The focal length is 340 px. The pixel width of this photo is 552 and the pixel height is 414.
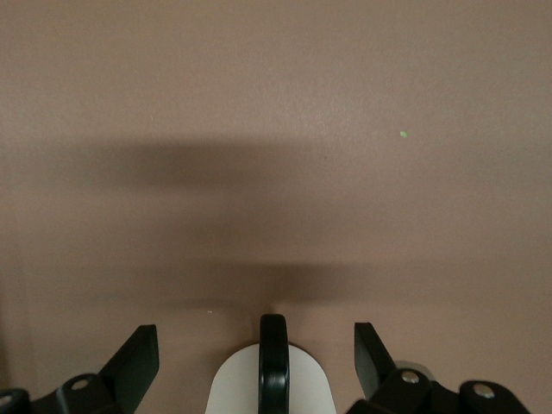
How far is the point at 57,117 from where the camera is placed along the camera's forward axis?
0.21 m

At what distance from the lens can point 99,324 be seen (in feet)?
0.79

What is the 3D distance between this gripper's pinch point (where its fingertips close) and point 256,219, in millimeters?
84

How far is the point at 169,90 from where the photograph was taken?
8.33 inches

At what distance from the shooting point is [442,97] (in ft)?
0.71

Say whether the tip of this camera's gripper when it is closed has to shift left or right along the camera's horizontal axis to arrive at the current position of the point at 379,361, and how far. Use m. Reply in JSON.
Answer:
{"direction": "right", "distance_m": 0.046}

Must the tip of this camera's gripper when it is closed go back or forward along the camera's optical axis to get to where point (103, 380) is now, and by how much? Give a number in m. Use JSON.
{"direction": "back", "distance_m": 0.053}

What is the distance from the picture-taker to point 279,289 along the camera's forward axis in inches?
9.44

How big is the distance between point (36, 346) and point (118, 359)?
0.587ft

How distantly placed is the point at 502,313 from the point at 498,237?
0.06 m

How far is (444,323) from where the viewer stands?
24.8cm

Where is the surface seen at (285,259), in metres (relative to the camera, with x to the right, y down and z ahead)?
(0.005, 0.036, 0.235)

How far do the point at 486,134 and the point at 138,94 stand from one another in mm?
230

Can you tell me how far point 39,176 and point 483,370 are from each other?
35.3 cm

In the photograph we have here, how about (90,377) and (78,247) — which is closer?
(90,377)

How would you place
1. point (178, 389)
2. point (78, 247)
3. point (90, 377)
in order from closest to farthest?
point (90, 377), point (78, 247), point (178, 389)

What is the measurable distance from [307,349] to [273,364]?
0.274 ft

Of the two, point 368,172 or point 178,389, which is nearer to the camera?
point 368,172

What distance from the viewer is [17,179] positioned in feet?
0.72

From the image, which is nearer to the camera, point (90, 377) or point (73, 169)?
point (90, 377)

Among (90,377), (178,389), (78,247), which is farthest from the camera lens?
(178,389)

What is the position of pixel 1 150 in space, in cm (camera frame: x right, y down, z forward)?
(-18.0, -3.8, 21.5)

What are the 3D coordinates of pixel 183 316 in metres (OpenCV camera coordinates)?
(-0.069, 0.078, 0.241)

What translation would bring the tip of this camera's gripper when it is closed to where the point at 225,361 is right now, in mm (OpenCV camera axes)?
(-27, 50, 74)

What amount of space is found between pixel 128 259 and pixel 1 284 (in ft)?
0.30

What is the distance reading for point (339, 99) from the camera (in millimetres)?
216

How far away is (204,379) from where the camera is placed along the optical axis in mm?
252
